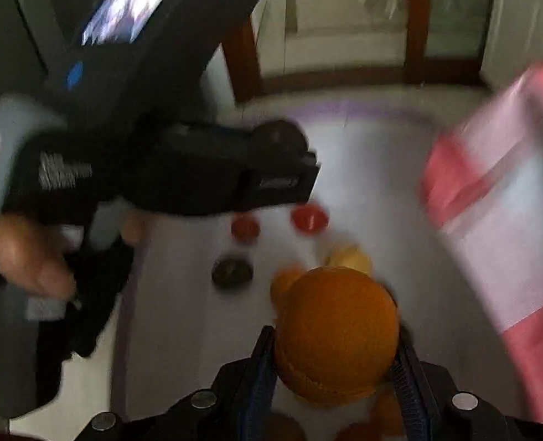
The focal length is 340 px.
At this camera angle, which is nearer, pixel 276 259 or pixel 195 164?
pixel 195 164

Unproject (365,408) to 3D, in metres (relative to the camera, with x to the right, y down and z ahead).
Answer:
(0.072, 0.153, 0.240)

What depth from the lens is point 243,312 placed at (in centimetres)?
30.2

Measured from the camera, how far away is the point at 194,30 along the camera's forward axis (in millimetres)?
98

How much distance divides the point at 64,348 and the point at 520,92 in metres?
0.242

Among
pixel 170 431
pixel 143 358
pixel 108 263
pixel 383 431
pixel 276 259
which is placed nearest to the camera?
pixel 170 431

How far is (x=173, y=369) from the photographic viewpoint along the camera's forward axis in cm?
28.0

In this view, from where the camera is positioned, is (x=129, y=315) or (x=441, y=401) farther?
(x=129, y=315)

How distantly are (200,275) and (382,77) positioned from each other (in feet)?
4.618

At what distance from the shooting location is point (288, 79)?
152.5 cm

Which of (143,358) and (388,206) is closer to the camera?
(143,358)

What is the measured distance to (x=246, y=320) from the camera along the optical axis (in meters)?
0.297

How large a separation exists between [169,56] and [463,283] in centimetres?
28.6

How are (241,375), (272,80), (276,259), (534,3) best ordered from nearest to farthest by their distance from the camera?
(241,375) < (276,259) < (534,3) < (272,80)

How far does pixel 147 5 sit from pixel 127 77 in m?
0.024

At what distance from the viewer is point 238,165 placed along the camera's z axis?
0.114m

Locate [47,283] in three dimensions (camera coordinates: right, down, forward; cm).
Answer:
(-8.9, 2.1, 11.2)

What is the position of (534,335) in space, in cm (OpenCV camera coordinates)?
(10.3, 4.4, 10.1)

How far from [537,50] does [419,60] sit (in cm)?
62.9

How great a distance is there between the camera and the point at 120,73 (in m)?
0.087

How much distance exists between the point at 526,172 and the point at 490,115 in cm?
3.6

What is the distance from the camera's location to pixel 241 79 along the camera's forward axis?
1481 mm

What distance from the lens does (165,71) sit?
98 millimetres
